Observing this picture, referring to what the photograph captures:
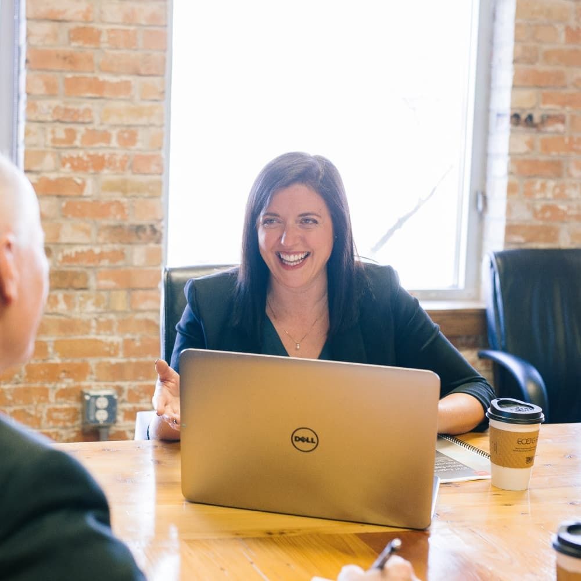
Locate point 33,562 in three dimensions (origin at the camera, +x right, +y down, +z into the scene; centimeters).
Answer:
(-23, 24, 74)

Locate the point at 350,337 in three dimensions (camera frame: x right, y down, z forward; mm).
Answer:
(146, 116, 2045)

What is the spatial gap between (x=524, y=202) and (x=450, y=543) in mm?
2202

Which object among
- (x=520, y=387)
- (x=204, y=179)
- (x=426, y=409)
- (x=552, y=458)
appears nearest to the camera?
(x=426, y=409)

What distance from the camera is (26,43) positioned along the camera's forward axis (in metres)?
2.70

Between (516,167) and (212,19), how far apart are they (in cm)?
127

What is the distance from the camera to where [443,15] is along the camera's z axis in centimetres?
326

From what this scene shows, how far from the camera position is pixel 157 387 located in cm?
170

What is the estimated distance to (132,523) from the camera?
1.28 meters

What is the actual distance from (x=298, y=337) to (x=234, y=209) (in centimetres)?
117

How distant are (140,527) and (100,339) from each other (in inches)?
64.9

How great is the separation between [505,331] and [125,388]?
132cm

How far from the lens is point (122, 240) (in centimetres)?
284

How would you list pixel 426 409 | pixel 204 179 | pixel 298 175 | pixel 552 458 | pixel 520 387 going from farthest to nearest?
pixel 204 179 → pixel 520 387 → pixel 298 175 → pixel 552 458 → pixel 426 409

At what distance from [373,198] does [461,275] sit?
487mm

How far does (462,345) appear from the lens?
3209mm

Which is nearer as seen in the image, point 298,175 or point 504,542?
point 504,542

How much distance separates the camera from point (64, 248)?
2.80m

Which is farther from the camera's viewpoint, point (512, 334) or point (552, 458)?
point (512, 334)

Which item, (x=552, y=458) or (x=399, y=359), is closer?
(x=552, y=458)

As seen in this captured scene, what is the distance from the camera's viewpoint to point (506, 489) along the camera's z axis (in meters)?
1.47

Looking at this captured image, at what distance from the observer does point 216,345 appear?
204cm

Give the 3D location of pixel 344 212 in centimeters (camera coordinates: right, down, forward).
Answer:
(14, -20, 212)
